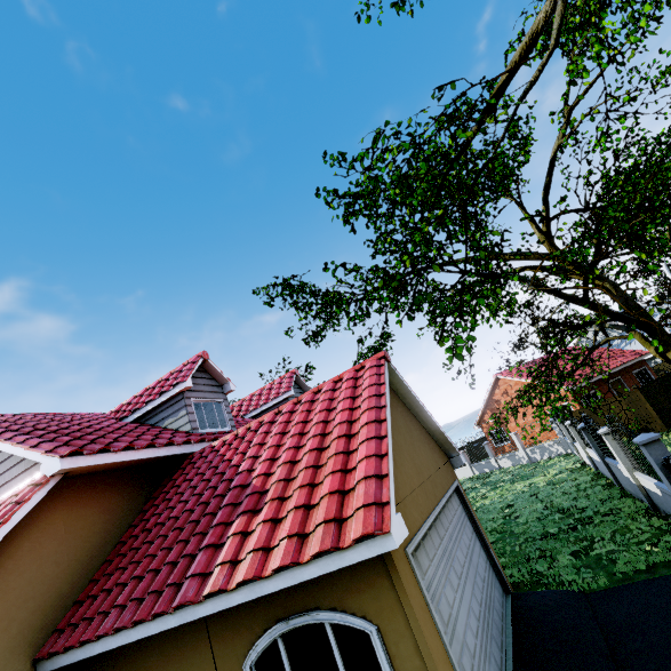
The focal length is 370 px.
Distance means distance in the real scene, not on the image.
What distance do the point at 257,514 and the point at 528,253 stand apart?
282 inches

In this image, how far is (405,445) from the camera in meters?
6.88

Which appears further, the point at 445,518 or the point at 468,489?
the point at 468,489

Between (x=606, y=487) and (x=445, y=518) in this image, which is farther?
(x=606, y=487)

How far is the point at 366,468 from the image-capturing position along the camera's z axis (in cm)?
471

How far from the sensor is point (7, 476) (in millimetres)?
7782

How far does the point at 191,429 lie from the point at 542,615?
9.39 m

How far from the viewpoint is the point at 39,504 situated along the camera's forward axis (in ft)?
21.8

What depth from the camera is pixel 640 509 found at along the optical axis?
10.6 metres

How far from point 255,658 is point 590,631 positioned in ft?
19.4

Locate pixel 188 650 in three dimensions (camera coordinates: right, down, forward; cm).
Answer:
(-207, 445, 510)

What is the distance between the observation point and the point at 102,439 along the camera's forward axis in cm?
829

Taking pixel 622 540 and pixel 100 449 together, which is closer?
pixel 100 449

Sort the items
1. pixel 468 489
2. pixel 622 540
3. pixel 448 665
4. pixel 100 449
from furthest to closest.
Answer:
pixel 468 489 → pixel 622 540 → pixel 100 449 → pixel 448 665

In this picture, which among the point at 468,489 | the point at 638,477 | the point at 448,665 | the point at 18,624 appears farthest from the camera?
the point at 468,489

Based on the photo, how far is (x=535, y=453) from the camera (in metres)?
26.2

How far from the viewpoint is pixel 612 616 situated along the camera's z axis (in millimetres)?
6725

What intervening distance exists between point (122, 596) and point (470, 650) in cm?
515

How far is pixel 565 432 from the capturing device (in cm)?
2085

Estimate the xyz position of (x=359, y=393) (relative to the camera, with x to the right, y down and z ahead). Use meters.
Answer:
(0.44, 1.10, 6.80)

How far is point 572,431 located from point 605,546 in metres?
9.16

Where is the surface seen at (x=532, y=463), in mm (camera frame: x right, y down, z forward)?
(13757, 9034, 25612)

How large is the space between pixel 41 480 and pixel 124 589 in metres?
2.59
